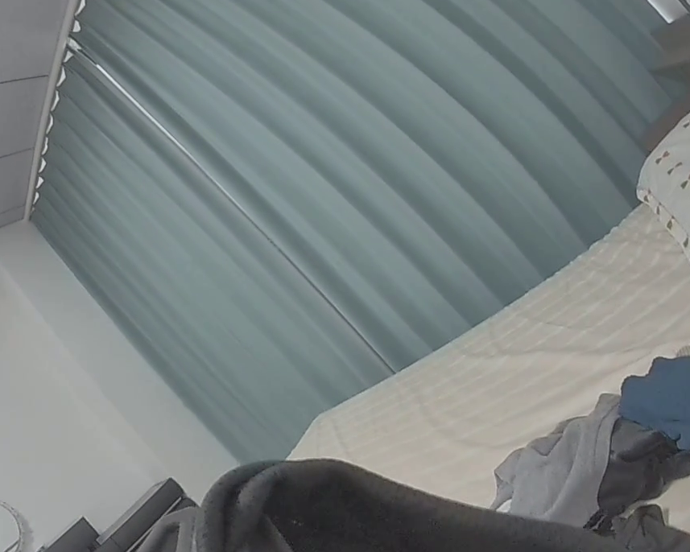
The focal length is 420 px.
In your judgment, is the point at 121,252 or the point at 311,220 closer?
the point at 311,220

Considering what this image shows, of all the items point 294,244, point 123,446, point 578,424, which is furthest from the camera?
point 123,446

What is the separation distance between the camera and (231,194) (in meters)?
1.969

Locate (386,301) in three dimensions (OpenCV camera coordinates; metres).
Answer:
(0.187, 0.111, 1.905)

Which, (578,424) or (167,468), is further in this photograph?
(167,468)

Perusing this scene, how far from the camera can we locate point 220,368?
253.3 cm

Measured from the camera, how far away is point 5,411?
87.28 inches

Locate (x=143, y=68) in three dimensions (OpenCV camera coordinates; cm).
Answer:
(-95.9, -109.0, 183.5)

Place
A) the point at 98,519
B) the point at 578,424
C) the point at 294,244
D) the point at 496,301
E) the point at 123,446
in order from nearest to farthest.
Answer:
the point at 578,424 < the point at 496,301 < the point at 294,244 < the point at 98,519 < the point at 123,446

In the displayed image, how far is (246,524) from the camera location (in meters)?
0.072

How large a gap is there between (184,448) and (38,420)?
3.736ft

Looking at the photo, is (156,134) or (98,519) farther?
(98,519)

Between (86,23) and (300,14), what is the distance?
1.339 m

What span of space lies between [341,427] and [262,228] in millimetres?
990

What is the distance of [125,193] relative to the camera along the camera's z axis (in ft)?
7.347

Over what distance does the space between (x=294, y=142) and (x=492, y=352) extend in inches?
44.83

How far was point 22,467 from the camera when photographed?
2.114 metres

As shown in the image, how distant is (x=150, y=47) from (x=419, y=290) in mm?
1715

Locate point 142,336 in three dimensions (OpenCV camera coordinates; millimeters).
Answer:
(-1452, 445, 2754)

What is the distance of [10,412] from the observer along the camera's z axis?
224.2 cm

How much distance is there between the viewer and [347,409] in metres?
1.695

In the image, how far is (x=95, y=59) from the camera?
190.7 cm

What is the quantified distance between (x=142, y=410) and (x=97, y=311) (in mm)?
852
